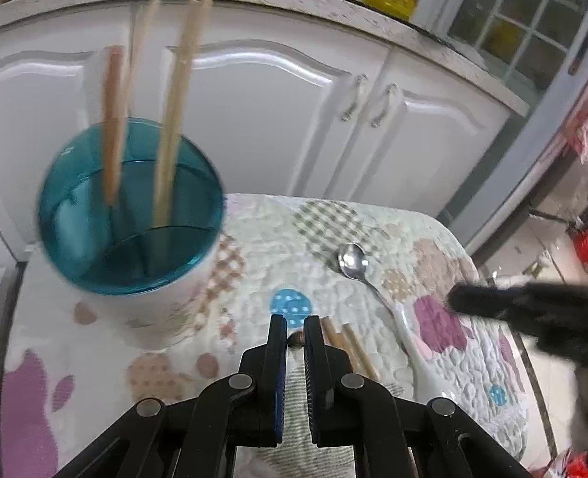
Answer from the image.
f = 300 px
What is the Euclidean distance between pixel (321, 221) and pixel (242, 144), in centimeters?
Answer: 28.7cm
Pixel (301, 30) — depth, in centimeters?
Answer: 39.6cm
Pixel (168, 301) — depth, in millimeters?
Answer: 152mm
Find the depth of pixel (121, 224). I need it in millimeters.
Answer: 188mm
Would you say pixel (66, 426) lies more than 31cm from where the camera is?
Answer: No
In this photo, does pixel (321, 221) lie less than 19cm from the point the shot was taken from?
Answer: No
